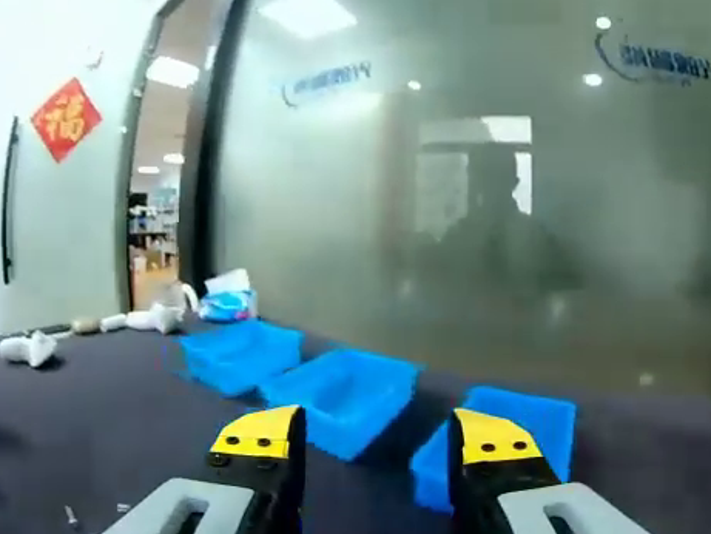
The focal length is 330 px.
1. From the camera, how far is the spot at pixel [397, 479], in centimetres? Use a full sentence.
The spot at pixel [397, 479] appears at a camera distance of 25.5 cm.
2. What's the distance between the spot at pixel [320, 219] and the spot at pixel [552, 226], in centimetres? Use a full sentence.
The spot at pixel [320, 219] and the spot at pixel [552, 226] are 43.1 cm apart.
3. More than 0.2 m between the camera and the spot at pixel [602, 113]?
Yep
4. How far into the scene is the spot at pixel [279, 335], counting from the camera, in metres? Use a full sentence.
From the viewpoint of this photo, the spot at pixel [279, 335] is 0.513 m away.
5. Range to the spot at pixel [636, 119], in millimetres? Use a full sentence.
The distance from the camera to the spot at pixel [636, 119] is 305 mm.
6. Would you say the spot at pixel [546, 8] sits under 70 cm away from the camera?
Yep
